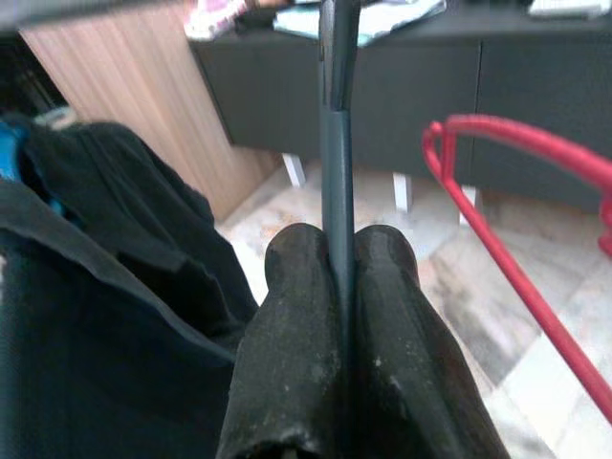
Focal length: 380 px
Query: Which has the lower depth value, pixel [468, 100] or pixel [224, 142]?
Result: Pixel [468, 100], I think.
Query: Which has the lower depth value, pixel [523, 229] or pixel [511, 365]?
Result: Pixel [511, 365], I think.
Query: How far off is pixel [236, 34] from whoever took this picture, in millimeters?
Result: 973 millimetres, roughly.
Query: Say the depth of pixel [509, 220]. In millimeters, please.
Result: It's about 1014 millimetres away.
Query: How far apart, point to point, are pixel [224, 142] and pixel [144, 102], in millimeters?
Result: Roughly 272 millimetres in a straight line.
Query: Tell me the distance between pixel [511, 365] and pixel [523, 229]. In millimeters, please.
Result: About 373 millimetres.
